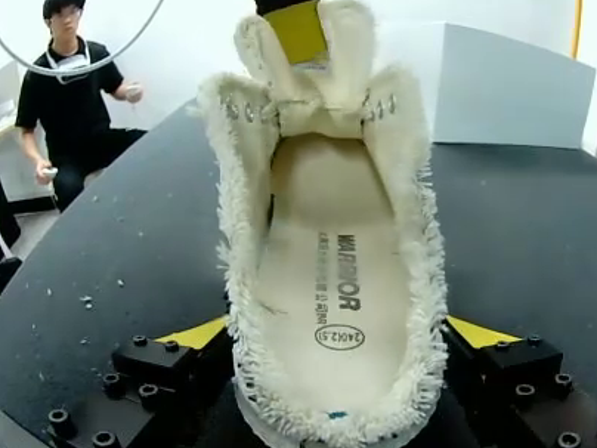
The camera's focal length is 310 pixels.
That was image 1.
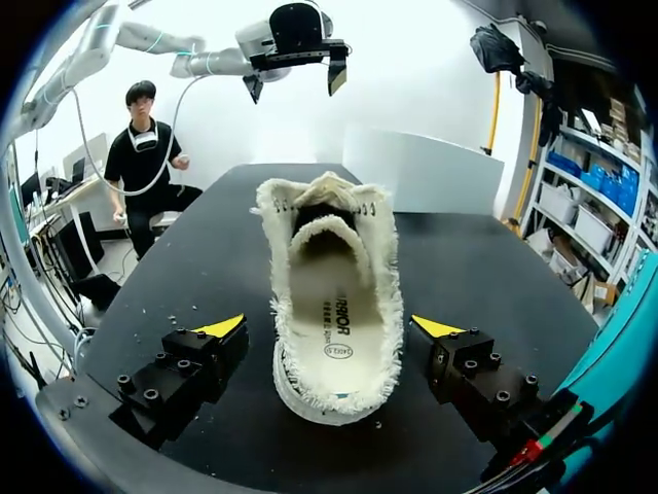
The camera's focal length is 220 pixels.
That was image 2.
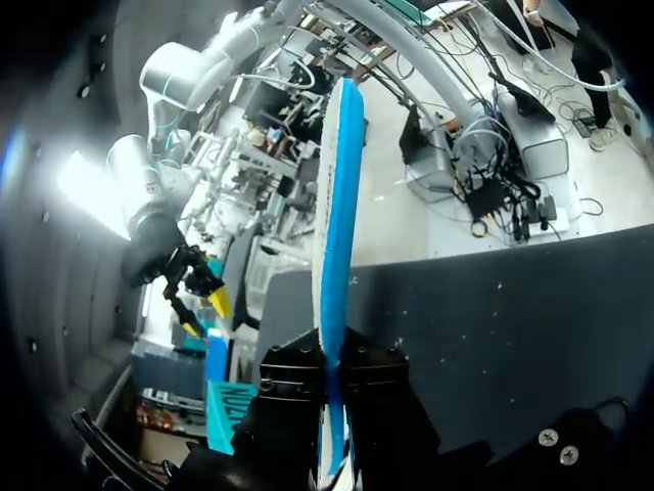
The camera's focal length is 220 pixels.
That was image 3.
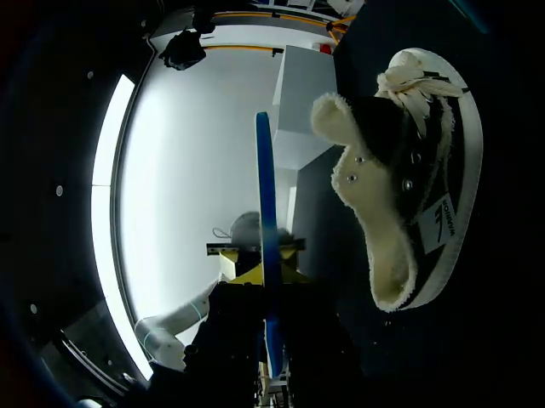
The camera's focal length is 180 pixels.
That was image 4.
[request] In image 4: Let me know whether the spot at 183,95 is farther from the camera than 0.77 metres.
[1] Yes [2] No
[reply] [1]
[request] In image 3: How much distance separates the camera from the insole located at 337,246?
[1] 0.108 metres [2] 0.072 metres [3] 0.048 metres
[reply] [2]
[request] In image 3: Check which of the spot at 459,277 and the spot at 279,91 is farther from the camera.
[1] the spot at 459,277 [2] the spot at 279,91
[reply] [2]
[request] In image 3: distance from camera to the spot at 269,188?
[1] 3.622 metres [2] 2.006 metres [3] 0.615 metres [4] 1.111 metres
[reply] [1]
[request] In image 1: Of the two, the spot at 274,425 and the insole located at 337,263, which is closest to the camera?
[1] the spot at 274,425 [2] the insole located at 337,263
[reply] [1]
